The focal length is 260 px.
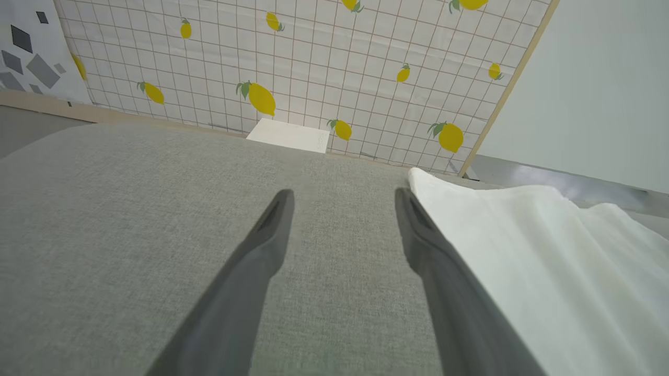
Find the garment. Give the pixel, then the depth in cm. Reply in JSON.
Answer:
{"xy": [549, 261], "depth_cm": 21.5}

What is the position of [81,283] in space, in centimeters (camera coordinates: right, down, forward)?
(-14.2, 6.0, 13.9)

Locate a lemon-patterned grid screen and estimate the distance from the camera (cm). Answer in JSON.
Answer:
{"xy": [314, 62], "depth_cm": 67.3}

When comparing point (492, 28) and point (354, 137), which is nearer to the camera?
point (492, 28)

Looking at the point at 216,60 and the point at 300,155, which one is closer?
the point at 300,155

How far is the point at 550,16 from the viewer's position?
1.857ft

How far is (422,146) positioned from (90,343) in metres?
0.797

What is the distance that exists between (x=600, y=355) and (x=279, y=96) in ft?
2.470

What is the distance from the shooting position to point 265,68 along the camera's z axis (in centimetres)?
69.1

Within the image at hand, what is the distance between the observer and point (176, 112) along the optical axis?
31.04 inches

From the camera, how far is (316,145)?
71.1cm

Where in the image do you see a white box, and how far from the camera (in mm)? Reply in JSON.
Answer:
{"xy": [289, 136], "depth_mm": 731}

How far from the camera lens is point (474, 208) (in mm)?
256

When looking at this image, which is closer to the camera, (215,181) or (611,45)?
(215,181)

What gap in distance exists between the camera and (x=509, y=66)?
2.080 feet

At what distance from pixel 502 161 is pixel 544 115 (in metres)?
0.209

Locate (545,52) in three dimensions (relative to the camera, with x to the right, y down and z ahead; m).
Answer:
(0.649, -0.386, 0.759)

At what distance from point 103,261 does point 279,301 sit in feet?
0.361

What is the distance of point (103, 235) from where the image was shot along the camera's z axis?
0.544ft

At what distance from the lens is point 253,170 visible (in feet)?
0.818
